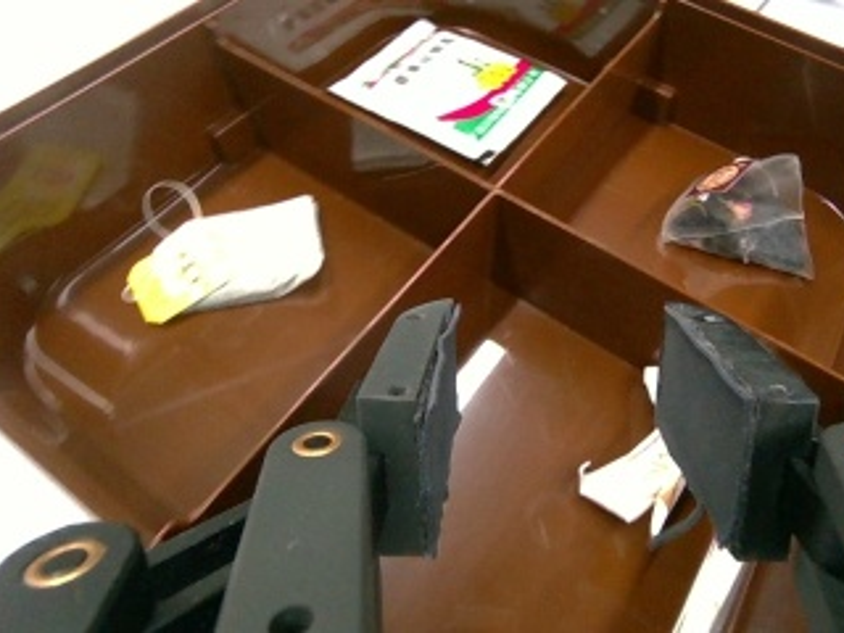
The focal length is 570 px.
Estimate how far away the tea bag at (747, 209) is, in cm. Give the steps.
Actual span: about 3.8 cm
Edge pixels: (735, 257), (761, 160)
Span in pixels = sqrt((761 - 735)^2 + (257 - 160)^2) = 100 px
Depth = focal length * actual span / span in pixels = 570 * 3.8 / 100 = 21.7 cm
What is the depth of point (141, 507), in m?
0.164
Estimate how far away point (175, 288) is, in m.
0.199
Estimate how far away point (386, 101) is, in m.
0.254
